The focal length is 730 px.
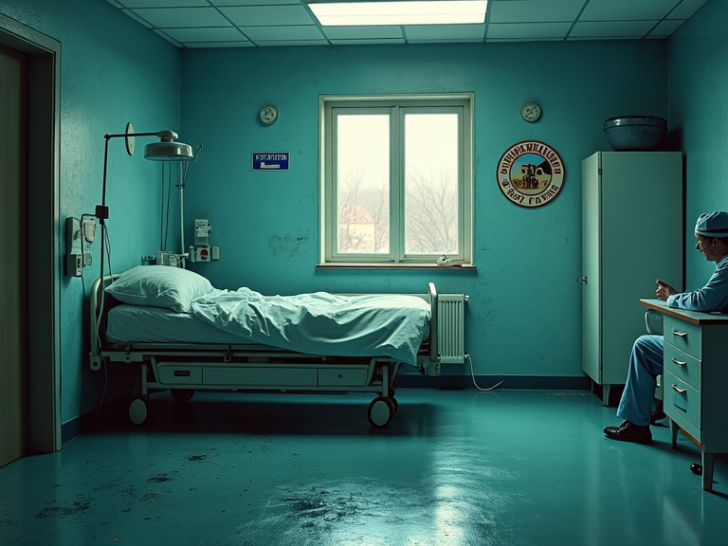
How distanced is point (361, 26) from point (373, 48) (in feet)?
1.93

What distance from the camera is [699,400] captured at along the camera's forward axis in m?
3.28

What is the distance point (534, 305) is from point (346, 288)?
5.03 ft

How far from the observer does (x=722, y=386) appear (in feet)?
10.6

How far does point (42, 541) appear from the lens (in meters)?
2.90

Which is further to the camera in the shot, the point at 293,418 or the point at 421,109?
the point at 421,109

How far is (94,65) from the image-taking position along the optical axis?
15.4 ft

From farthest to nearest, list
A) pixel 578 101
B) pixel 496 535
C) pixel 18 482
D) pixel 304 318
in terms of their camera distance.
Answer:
pixel 578 101, pixel 304 318, pixel 18 482, pixel 496 535

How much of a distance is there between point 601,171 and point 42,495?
13.1 ft

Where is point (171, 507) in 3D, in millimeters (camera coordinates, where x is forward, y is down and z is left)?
(3240, 1021, 836)

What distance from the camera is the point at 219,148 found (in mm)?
6128

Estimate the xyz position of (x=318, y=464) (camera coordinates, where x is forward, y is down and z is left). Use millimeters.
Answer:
(3834, 1001, 238)

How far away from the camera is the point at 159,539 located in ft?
9.45

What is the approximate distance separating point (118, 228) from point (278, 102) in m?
1.79

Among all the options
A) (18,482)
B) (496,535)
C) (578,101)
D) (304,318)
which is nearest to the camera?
(496,535)

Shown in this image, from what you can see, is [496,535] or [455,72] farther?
[455,72]

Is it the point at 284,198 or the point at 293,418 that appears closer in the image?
the point at 293,418

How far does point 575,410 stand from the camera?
504cm

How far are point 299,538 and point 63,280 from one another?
2355 mm

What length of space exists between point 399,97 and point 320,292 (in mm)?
1733

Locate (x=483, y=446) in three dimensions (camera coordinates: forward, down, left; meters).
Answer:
(4.14, 1.00, -0.69)

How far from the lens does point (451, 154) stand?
6.05m

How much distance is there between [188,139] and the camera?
616 centimetres
